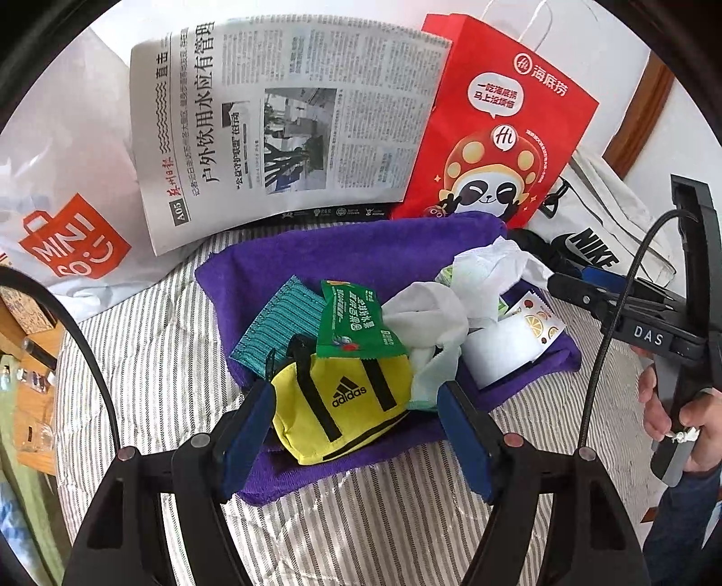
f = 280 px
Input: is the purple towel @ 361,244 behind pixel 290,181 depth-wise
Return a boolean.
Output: true
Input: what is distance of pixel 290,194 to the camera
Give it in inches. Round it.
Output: approximately 10in
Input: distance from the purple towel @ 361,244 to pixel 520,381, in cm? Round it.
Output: approximately 21cm
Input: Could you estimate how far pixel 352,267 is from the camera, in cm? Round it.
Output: approximately 29cm
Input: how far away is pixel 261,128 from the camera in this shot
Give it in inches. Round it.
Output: approximately 7in
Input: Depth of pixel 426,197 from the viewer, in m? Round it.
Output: approximately 0.30m
